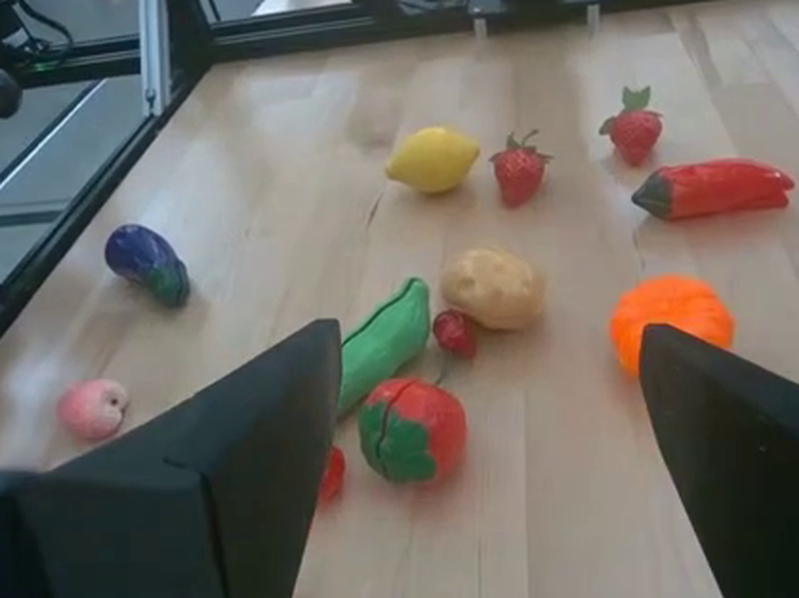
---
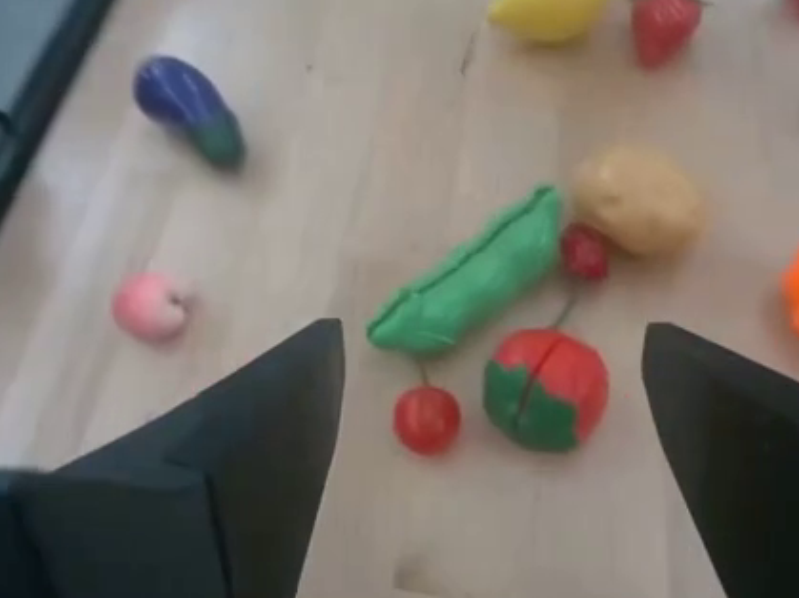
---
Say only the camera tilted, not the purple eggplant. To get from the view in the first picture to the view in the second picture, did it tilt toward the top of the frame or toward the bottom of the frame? Toward the bottom of the frame
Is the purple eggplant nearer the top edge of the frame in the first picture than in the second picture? No
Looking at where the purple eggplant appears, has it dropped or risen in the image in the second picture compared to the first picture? Risen
